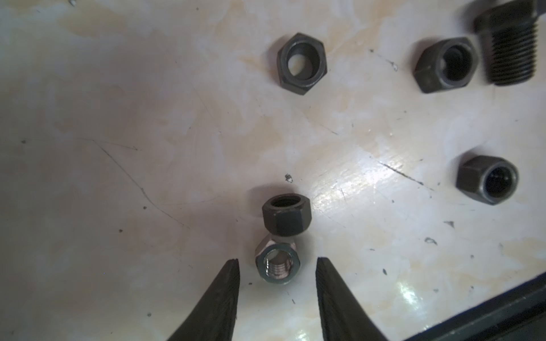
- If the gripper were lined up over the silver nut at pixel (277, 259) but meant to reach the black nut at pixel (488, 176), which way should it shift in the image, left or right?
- right
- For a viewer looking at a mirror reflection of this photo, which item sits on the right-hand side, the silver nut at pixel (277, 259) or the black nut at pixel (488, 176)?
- the silver nut
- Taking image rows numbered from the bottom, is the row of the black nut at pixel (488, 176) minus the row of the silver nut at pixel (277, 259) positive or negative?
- positive
